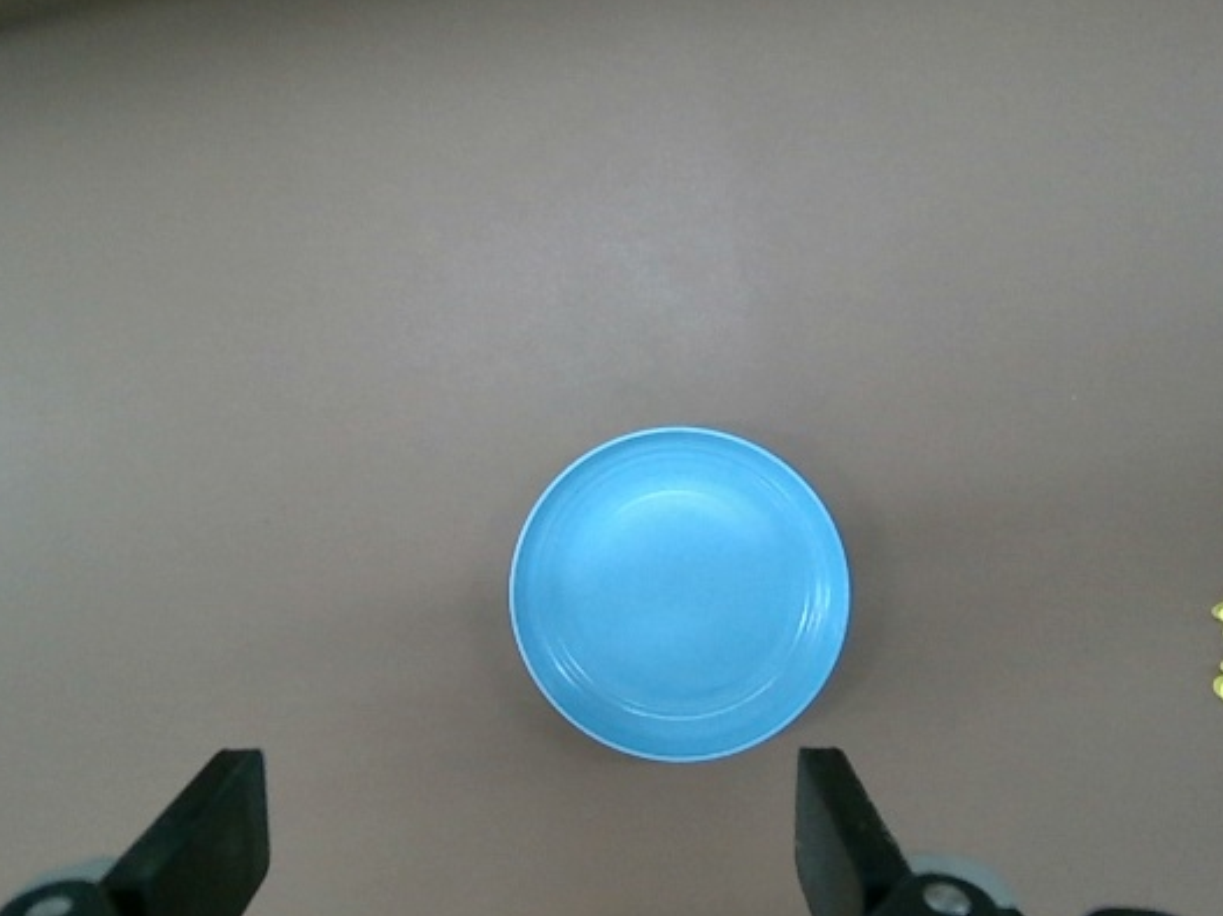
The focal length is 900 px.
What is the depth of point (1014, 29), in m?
0.53
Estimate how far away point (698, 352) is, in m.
0.54
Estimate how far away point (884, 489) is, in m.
0.54
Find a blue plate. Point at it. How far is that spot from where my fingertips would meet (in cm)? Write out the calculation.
Where the fingertips would meet: at (534, 769), depth ~ 16.4 cm
Blue plate: at (680, 568), depth ~ 54.3 cm
Forward = object depth - fingertip depth = 54.3 - 16.4 = 37.9 cm
Right of the fingertips ~ 6.4 cm
Down from the fingertips ~ 2.2 cm
Straight-line distance = sqrt(forward**2 + right**2 + down**2) = sqrt(37.9**2 + 6.4**2 + 2.2**2) = 38.5 cm
